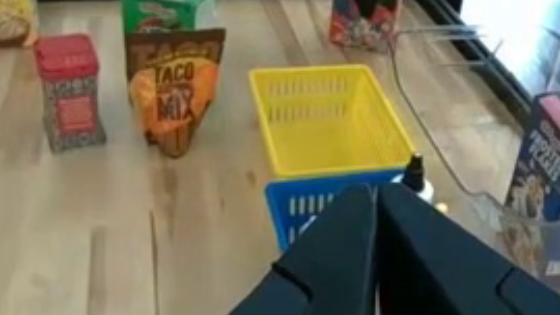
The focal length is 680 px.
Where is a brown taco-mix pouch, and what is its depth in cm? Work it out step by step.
Location: (173, 59)
Endpoints: (131, 95), (214, 92)
Apparent span = √((214 − 131)² + (95 − 92)²) = 83 px
True span ≈ 6.8 cm
Distance = focal length × true span / apparent span = 680 × 6.8 / 83 = 55.7 cm
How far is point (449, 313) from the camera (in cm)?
6.9
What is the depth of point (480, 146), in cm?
63.8
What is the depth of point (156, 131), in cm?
57.2
